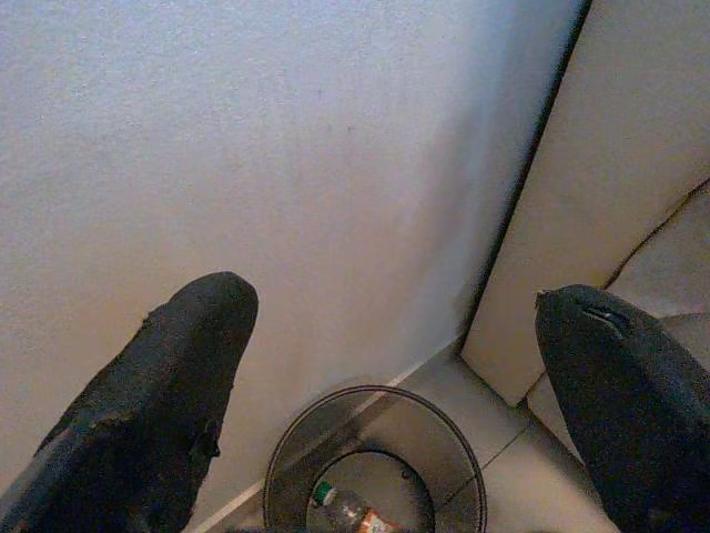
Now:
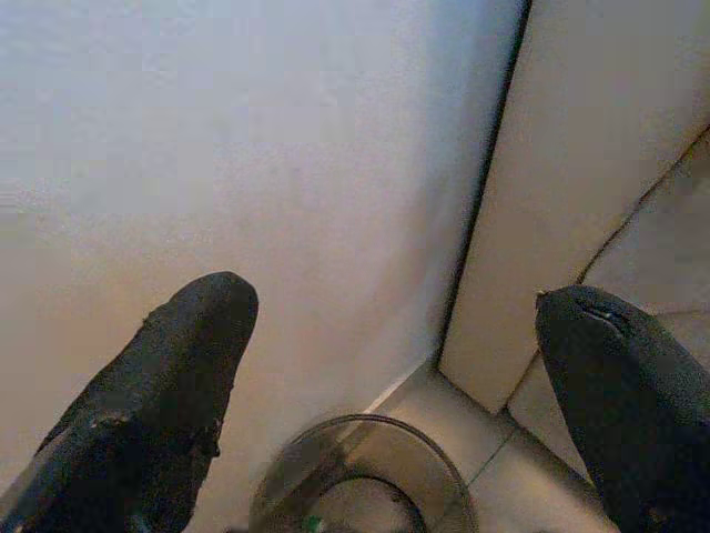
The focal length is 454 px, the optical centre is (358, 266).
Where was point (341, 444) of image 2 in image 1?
[357, 416]
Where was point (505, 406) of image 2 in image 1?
[523, 399]
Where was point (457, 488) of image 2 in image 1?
[471, 468]
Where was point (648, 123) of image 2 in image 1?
[707, 116]
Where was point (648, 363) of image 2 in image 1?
on the gripper
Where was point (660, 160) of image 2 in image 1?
out of view
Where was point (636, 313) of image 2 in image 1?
on the gripper
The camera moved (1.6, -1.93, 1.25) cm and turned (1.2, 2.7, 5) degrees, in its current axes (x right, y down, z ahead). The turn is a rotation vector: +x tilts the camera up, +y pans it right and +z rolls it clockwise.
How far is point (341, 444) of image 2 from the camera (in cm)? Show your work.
Match in image 1: (357, 416)
Lens distortion: small
Without the rotation = (357, 416) rotated by (-1.2, -2.7, -5) degrees = (349, 427)
Disparity in y = 427 − 444 = -17 px
Pixels from centre = 427 − 266 = 161 px
Depth = (focal length × move down − pixels from centre × move ahead) ÷ disparity = (454 × (-1.93) − 161 × 1.25) ÷ (-17) = (-876.22 − 201.25) ÷ (-17) = -1077.47 ÷ (-17) = 63.4 cm
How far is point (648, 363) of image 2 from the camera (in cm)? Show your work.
Match in image 1: it moves with the camera, so can't triangulate
Depth ≈ 6.8 cm
